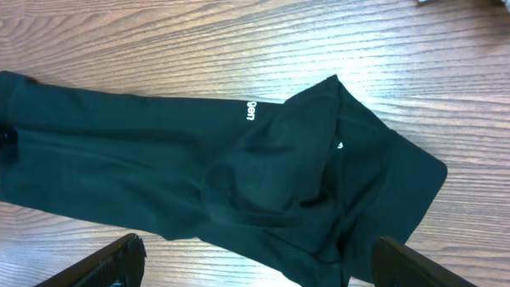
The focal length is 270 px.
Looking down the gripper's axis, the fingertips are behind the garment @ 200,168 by 225 mm.
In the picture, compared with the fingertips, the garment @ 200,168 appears higher.
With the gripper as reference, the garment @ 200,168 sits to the left.
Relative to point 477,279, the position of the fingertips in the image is higher.
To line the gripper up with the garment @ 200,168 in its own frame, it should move 71 mm left and 90 mm down.
